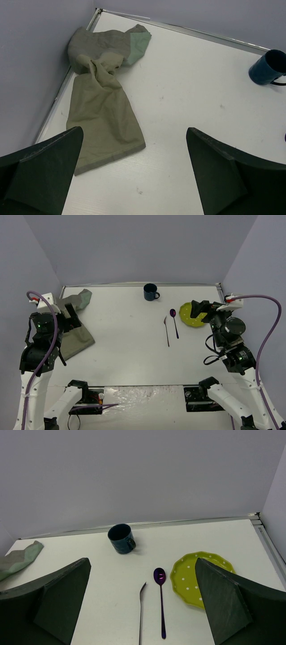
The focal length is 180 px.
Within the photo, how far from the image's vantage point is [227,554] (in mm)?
587

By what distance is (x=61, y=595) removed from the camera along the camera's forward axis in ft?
0.325

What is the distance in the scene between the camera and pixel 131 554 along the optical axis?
674 millimetres

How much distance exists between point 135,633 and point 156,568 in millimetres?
214

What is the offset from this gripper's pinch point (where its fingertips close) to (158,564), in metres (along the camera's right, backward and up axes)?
(0.061, -0.467, -0.074)

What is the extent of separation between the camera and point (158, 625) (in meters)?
0.477

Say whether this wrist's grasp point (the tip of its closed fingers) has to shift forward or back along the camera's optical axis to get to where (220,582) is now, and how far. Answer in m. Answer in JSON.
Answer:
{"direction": "back", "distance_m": 0.050}

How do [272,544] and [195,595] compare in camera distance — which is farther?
[272,544]

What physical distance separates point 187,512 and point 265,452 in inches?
12.36

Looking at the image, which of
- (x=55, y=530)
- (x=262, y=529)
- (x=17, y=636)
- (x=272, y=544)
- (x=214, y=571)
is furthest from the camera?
(x=55, y=530)

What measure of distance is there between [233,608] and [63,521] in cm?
85.4

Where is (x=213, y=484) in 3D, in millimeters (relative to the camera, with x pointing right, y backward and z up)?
(256, -618, 186)

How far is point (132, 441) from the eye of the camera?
0.535 m

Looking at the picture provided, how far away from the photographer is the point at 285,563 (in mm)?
537

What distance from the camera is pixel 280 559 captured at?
0.538 m

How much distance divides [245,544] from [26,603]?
66.3cm

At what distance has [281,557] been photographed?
21.63 inches

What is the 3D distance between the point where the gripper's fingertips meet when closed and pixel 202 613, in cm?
41.0

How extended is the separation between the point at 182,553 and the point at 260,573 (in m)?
0.242

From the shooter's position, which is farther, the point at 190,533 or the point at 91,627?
the point at 190,533

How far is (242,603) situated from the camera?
0.077 meters

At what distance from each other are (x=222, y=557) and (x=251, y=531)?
17.2cm

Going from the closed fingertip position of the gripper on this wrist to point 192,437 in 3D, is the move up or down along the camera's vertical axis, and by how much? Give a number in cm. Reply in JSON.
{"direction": "up", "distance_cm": 31.3}

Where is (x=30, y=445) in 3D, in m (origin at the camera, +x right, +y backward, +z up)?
(-0.365, -0.570, 0.299)

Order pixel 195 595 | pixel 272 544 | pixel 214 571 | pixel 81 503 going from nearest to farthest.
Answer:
pixel 214 571 → pixel 195 595 → pixel 272 544 → pixel 81 503

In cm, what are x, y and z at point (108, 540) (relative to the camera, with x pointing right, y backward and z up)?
(-14.1, -75.6, -1.5)

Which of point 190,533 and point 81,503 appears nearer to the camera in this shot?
point 190,533
